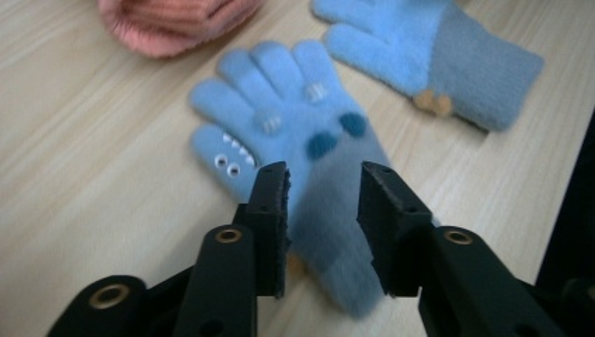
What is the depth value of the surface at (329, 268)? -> 12.1 centimetres
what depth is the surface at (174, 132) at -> 14.8 centimetres
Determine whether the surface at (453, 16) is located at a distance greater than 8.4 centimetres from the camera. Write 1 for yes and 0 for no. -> 1
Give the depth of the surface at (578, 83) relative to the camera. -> 18.6 centimetres
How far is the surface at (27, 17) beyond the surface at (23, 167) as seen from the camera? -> 2.7 centimetres
